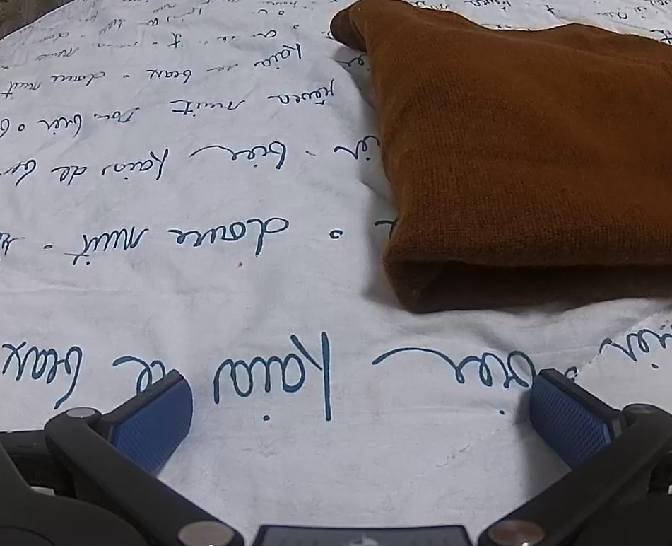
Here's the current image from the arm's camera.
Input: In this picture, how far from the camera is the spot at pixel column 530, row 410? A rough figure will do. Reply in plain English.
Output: About 137 mm from the camera.
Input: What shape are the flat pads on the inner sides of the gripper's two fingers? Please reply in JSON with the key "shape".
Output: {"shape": "roughly rectangular"}
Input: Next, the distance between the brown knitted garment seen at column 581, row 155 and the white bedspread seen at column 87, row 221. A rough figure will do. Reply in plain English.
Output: Approximately 207 mm.
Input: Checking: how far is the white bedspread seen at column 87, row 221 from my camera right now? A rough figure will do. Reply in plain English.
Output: The camera is 218 mm from the white bedspread seen at column 87, row 221.
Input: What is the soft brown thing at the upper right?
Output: It looks like a folded piece of brown knitted fabric, probably a garment.
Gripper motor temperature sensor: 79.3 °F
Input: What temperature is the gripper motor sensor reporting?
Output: The gripper motor sensor is reporting 79.3 °F.
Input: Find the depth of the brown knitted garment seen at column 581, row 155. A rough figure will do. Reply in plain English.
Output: About 174 mm.
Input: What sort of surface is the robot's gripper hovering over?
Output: White fabric with handwriting-style print
